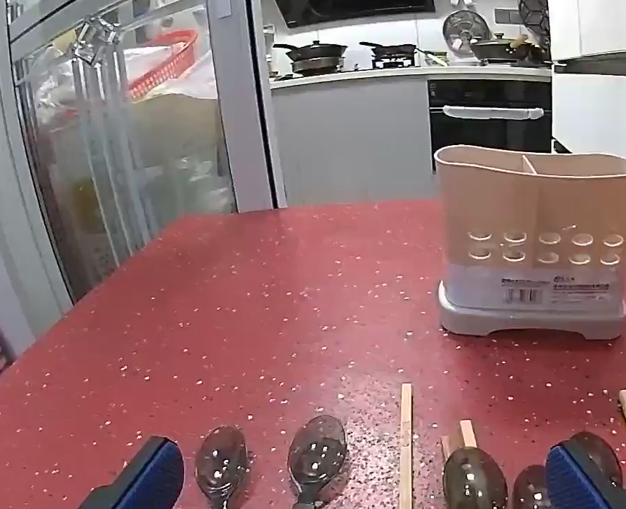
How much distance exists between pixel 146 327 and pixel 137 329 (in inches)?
0.40

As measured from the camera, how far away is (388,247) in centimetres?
49.8

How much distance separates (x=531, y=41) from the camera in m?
1.950

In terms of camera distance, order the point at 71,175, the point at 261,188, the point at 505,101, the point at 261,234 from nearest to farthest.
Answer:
the point at 261,234 → the point at 261,188 → the point at 71,175 → the point at 505,101

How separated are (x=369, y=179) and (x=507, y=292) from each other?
1.915 meters

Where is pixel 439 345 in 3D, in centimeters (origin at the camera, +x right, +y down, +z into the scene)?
(9.5, 6.8, 31.0)

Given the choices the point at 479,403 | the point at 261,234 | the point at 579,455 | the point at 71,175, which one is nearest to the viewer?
the point at 579,455

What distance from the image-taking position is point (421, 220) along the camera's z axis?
0.576 metres

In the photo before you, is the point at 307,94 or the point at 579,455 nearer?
the point at 579,455

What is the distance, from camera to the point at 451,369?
0.282 metres

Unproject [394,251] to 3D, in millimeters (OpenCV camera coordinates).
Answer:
(92, -4, 486)

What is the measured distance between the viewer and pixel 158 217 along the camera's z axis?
892 mm

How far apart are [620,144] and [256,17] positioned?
27.06 inches

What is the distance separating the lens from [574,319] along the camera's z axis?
0.275 meters

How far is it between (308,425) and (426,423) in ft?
0.234

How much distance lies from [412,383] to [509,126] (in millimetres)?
1883

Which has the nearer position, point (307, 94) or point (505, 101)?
point (505, 101)

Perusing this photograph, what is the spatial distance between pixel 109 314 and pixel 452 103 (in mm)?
1838

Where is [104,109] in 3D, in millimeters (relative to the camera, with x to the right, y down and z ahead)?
(-435, -310, 792)

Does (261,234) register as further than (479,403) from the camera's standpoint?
Yes

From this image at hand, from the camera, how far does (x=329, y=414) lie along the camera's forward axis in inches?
10.30

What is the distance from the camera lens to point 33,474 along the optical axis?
9.17 inches

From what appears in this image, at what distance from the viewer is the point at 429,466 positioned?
0.681 ft
